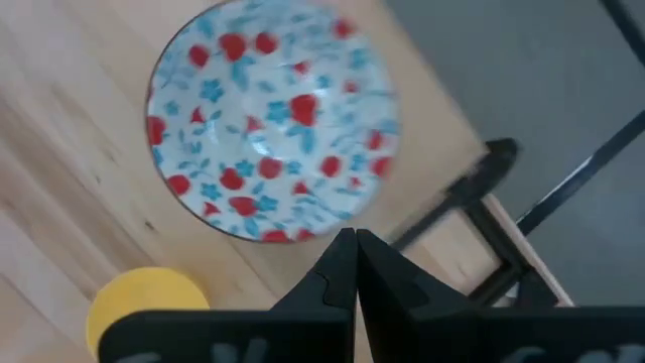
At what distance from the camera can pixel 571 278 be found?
1453 mm

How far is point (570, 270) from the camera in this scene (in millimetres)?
1452

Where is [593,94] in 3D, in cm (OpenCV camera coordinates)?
(120.8, -40.0, 144.8)

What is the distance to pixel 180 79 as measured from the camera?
166mm

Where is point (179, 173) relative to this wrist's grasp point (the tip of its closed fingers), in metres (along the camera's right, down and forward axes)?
(-0.083, -0.023, 0.054)

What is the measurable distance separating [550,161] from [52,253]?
1691 mm

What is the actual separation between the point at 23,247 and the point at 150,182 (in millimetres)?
148

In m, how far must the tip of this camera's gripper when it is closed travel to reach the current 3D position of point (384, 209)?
0.144

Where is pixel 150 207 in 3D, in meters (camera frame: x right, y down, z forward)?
(-0.195, 0.027, 0.366)

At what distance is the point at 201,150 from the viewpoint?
17.8 cm

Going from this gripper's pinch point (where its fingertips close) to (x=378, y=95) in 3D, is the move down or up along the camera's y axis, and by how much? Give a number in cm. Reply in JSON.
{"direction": "up", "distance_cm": 6.6}

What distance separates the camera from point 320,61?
0.180 m

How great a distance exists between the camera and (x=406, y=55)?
9.71 inches

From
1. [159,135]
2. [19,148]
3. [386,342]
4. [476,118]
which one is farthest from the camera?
[476,118]

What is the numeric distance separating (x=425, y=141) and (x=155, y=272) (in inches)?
11.27

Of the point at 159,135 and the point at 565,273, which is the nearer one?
the point at 159,135

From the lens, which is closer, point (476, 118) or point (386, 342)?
point (386, 342)

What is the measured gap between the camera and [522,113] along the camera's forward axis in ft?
4.591

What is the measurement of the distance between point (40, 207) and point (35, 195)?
1.4 centimetres

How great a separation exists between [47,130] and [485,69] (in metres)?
1.477

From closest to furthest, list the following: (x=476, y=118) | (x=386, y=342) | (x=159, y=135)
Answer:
(x=386, y=342) < (x=159, y=135) < (x=476, y=118)

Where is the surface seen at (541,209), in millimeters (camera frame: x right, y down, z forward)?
(959, 113, 1424)

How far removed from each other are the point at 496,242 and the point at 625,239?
62.33 inches

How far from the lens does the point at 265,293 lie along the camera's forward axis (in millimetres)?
386

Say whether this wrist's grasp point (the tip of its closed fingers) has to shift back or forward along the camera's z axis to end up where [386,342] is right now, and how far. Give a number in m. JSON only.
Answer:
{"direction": "back", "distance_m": 0.037}

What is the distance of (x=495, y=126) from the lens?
4.536ft

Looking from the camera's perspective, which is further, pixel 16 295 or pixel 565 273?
pixel 565 273
